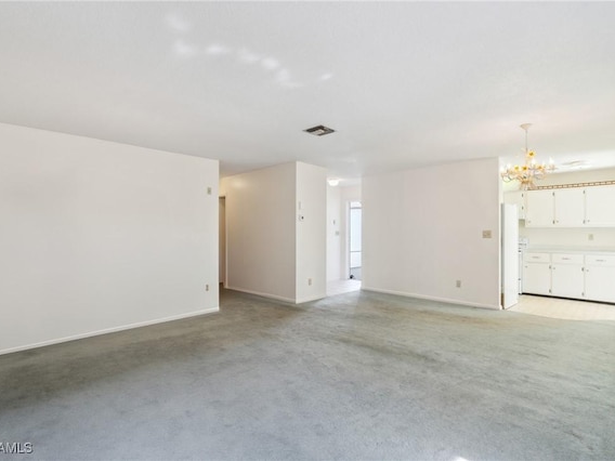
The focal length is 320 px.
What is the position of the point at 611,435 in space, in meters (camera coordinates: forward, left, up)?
(2.03, -1.87, -1.27)

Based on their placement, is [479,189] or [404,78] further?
[479,189]

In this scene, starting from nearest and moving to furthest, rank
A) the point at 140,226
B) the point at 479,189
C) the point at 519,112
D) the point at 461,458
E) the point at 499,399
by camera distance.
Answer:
1. the point at 461,458
2. the point at 499,399
3. the point at 519,112
4. the point at 140,226
5. the point at 479,189

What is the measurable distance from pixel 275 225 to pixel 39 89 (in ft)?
12.5

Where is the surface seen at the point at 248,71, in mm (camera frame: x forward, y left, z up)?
(2415, 440, 1182)

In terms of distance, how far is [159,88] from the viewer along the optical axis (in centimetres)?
268

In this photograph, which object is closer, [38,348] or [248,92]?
[248,92]

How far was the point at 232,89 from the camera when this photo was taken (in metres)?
2.70

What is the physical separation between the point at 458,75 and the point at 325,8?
1.29m

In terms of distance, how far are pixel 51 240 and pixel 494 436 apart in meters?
4.62

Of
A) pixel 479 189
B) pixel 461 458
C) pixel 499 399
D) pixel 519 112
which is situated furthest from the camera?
pixel 479 189

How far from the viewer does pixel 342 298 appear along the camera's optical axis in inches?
243

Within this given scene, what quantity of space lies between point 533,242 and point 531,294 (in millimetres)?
1207

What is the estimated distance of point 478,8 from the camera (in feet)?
5.73

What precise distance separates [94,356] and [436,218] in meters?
5.50

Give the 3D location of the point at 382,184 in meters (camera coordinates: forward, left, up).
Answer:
(6.85, -1.58, 0.97)

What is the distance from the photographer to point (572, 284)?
5.99m

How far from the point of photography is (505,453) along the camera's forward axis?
1.85 m

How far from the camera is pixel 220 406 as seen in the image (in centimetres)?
234

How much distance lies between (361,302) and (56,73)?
16.6 feet

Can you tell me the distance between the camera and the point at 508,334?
3.98m

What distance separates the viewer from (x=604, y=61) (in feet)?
7.55

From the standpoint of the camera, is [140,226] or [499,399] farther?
[140,226]
